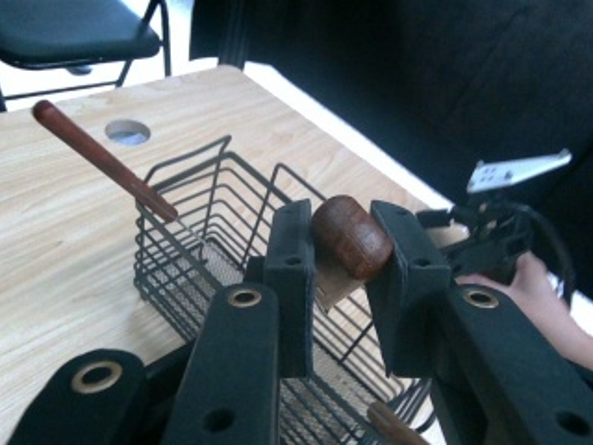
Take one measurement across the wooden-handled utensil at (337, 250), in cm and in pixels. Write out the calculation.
Real size ≈ 1.9 cm
Edges: (311, 219), (365, 283)
Size in pixels = √((365 − 311)² + (283 − 219)²) = 84 px
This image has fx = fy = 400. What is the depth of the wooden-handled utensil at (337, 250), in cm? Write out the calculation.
Distance = focal length × real size ÷ size in pixels = 400 × 1.9 ÷ 84 = 9.0 cm
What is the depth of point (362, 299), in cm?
40.1
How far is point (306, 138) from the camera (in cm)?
57.8
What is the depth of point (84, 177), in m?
0.404
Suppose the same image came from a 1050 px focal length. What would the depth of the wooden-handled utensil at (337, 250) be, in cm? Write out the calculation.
Distance = focal length × real size ÷ size in pixels = 1050 × 1.9 ÷ 84 = 23.8 cm
